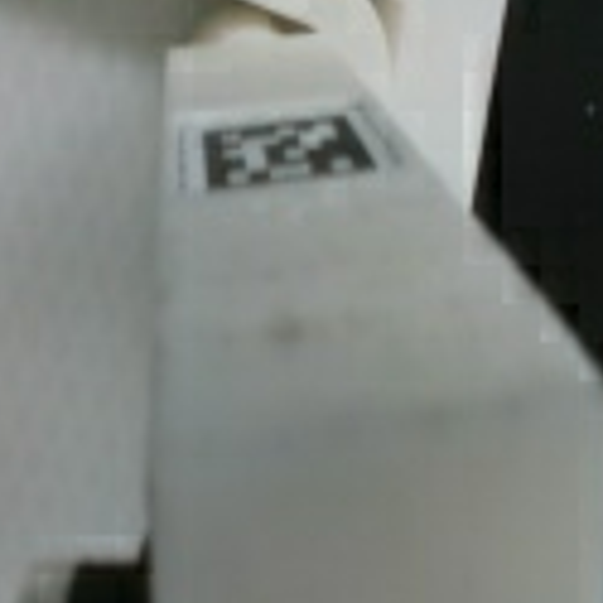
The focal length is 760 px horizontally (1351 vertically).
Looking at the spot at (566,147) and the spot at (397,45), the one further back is the spot at (566,147).
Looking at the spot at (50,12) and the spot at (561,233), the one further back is the spot at (561,233).
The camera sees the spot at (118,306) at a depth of 0.176 m.
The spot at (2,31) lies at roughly 0.161 m from the camera.
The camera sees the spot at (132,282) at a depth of 0.176 m.
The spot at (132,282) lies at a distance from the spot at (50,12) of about 0.039 m.
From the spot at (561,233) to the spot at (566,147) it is 0.013 m.
